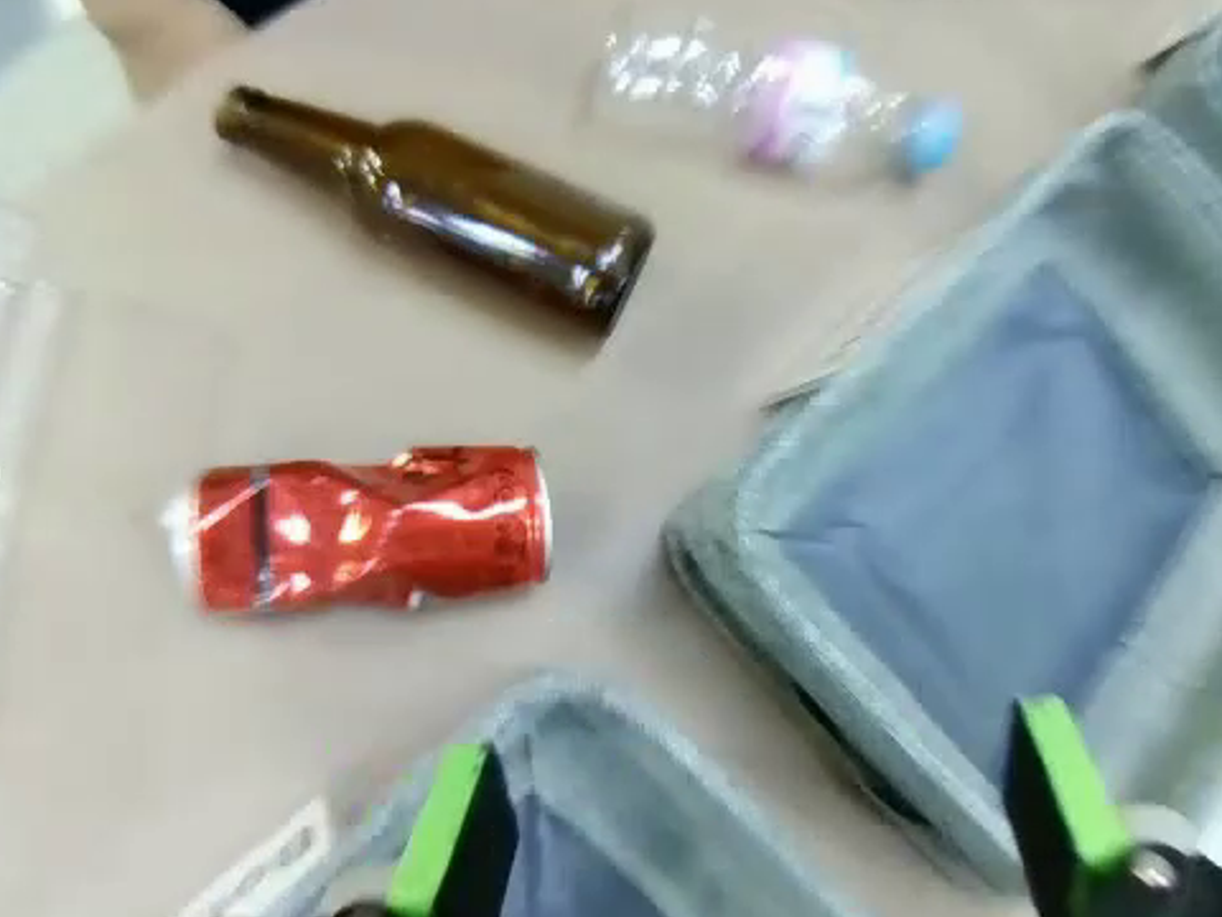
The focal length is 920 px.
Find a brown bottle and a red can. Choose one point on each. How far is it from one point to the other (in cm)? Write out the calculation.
Brown bottle: at (546, 235), depth ≈ 32.6 cm
Red can: at (449, 520), depth ≈ 30.0 cm
Gap across the image ≈ 10.8 cm
Depth gap = 32.6 - 30.0 = 2.6 cm
Total distance = √(gap across the image² + depth gap²) = √(10.8² + 2.6²) = 11.1 cm
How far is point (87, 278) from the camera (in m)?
0.34
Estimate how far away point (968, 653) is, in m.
0.37
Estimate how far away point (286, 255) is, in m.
0.36
